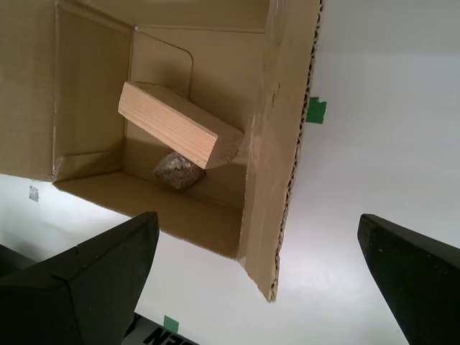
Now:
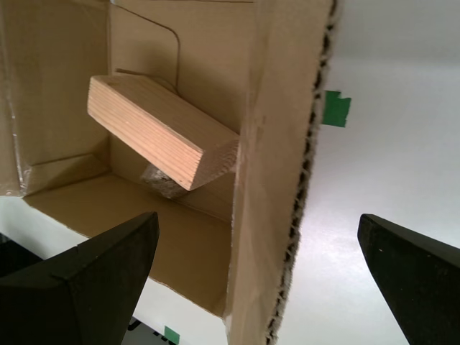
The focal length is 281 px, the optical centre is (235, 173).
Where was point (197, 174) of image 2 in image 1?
[211, 155]
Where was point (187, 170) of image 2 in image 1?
[204, 152]
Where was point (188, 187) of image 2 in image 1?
[204, 166]
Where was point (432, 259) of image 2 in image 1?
on the gripper
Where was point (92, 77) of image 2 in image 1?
[125, 82]
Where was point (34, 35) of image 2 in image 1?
[78, 50]
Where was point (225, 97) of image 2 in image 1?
[229, 102]
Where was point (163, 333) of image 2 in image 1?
[162, 323]
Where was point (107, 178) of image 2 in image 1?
[120, 175]
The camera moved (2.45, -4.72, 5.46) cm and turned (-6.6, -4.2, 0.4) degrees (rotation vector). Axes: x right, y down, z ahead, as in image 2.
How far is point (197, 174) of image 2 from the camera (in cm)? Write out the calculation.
Same point in image 1: (211, 155)
Lens distortion: small
With the camera's turn undone = (211, 155) rotated by (6.6, 4.2, -0.4) degrees = (231, 122)
Parallax in y = 122 − 174 = -52 px
Pixels from centre = 122 − 173 = -51 px
Depth = (focal length × move down − pixels from centre × move ahead) / parallax = (281 × (-4.72) − (-51) × 5.46) / (-52) = (-1326.32 − (-278.46)) / (-52) = -1047.86 / (-52) = 20.2 cm
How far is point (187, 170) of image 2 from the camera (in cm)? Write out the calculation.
Same point in image 1: (204, 152)
Lens distortion: small
With the camera's turn undone = (204, 152) rotated by (6.6, 4.2, -0.4) degrees = (224, 119)
Parallax in y = 119 − 170 = -51 px
Pixels from centre = 119 − 173 = -54 px
Depth = (focal length × move down − pixels from centre × move ahead) / parallax = (281 × (-4.72) − (-54) × 5.46) / (-51) = (-1326.32 − (-294.84)) / (-51) = -1031.48 / (-51) = 20.2 cm
